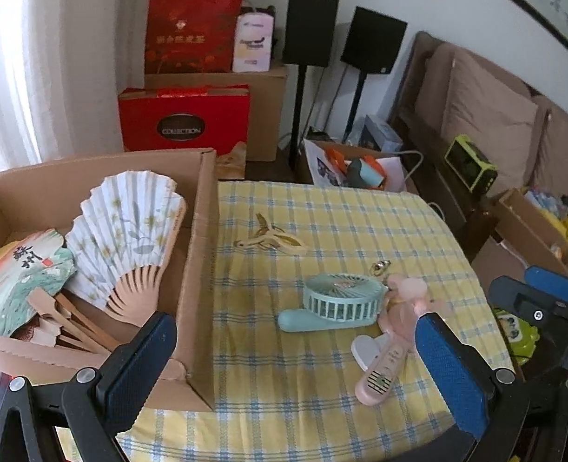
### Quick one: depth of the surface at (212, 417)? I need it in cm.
The camera is 21.0 cm from the surface at (212, 417).

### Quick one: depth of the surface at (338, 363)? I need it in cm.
The camera is 26.7 cm from the surface at (338, 363).

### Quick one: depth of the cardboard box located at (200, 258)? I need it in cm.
The camera is 19.8 cm from the cardboard box located at (200, 258).

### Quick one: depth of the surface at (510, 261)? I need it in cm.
The camera is 68.9 cm from the surface at (510, 261).

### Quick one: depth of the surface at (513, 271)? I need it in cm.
The camera is 66.8 cm from the surface at (513, 271).

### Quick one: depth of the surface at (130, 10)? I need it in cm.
The camera is 41.9 cm from the surface at (130, 10).

